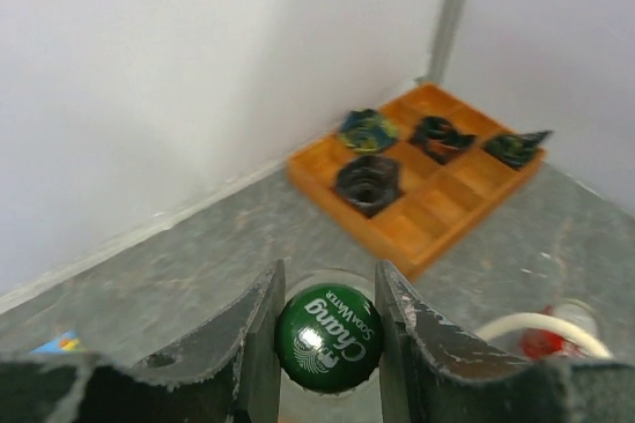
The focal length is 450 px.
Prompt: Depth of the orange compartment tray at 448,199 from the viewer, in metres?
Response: Approximately 0.715 metres

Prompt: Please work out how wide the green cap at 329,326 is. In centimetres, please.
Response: Approximately 2.0 centimetres

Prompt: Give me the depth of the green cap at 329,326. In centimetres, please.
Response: Approximately 11.0 centimetres

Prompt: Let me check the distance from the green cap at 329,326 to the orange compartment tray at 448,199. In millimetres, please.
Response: Approximately 632 millimetres

